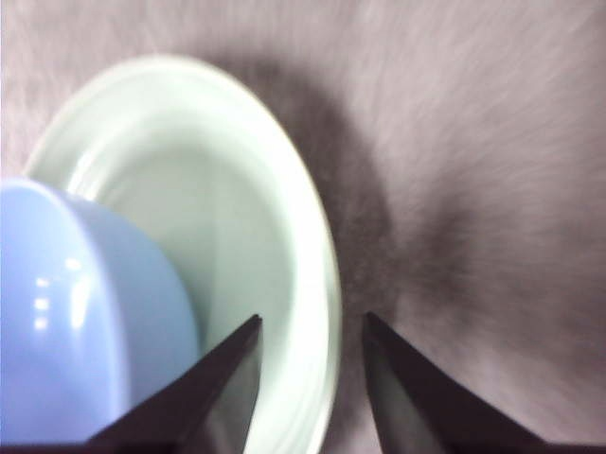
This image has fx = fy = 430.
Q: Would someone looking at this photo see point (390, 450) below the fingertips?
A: Yes.
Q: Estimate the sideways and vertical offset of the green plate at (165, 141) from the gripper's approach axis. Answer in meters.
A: Go 0.070 meters to the left and 0.036 meters up.
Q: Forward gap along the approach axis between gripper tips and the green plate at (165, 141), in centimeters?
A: Roughly 10.2 centimeters ahead of the tips.
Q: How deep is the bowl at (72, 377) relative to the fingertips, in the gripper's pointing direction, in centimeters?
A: 6.2 centimeters.
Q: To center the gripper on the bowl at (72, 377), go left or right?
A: Easy: left.
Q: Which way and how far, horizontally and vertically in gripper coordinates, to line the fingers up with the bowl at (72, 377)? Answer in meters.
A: The in-plane displacement from the gripper axis to the bowl at (72, 377) amounts to 0.115 meters to the left and 0.071 meters down.
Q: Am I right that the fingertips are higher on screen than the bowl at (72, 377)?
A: Yes.
